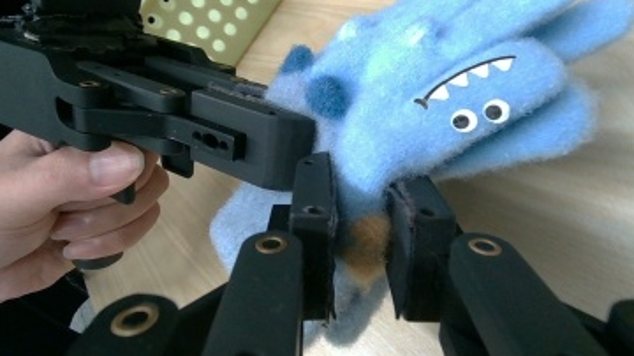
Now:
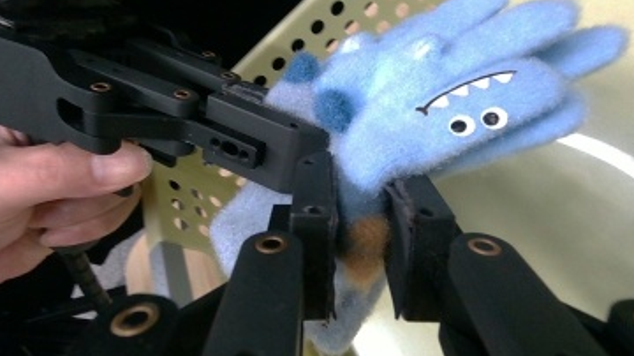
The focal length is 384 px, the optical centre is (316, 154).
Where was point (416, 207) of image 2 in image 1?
on the gripper
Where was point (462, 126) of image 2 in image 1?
moved
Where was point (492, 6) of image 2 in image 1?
moved
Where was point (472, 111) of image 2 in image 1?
moved
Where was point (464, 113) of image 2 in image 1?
moved
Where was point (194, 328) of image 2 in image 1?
on the gripper
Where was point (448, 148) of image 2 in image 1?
moved
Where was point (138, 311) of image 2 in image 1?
on the gripper
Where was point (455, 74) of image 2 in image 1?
moved
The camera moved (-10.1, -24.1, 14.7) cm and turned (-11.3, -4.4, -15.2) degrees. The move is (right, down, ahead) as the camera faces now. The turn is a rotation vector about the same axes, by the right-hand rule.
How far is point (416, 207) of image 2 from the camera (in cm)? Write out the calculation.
Match in image 1: it moves with the camera, so can't triangulate
Estimated depth ≈ 6.9 cm
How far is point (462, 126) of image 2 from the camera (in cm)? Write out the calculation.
Match in image 1: it moved, so can't triangulate
Estimated depth ≈ 8.4 cm
